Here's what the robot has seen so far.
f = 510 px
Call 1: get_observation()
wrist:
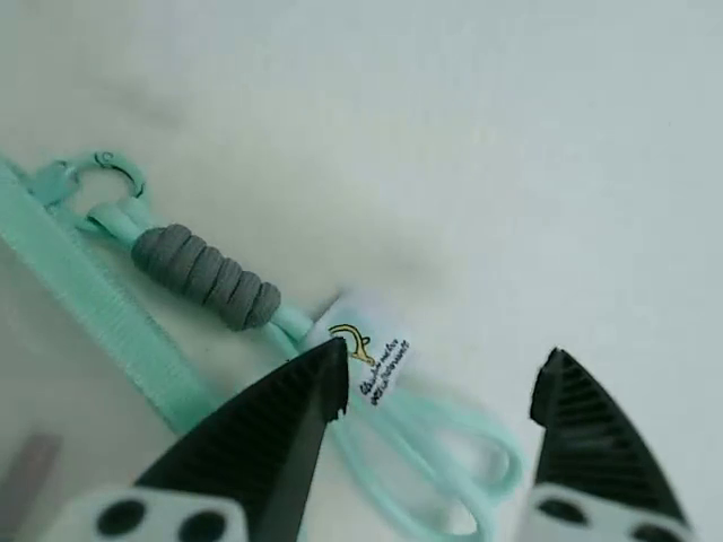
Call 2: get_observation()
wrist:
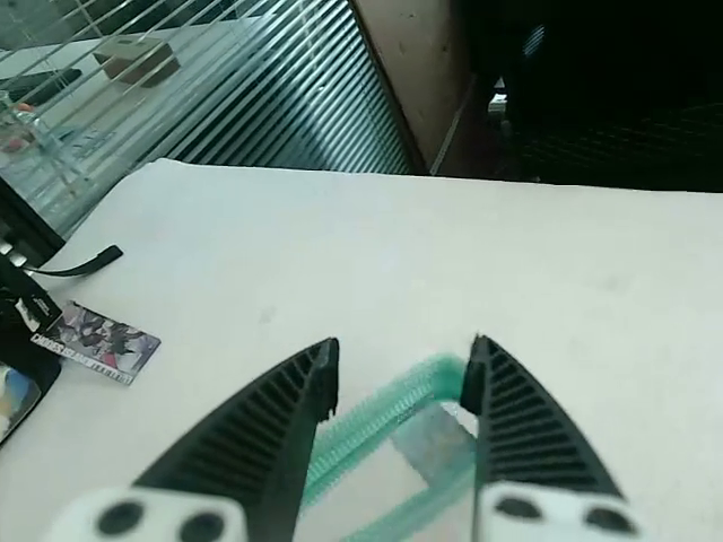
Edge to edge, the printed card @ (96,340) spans 1.9 inches.
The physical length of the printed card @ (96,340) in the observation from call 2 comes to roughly 3.9 inches.
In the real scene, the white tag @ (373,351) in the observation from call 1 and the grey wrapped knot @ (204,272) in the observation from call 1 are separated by 2.3 inches, point to point.
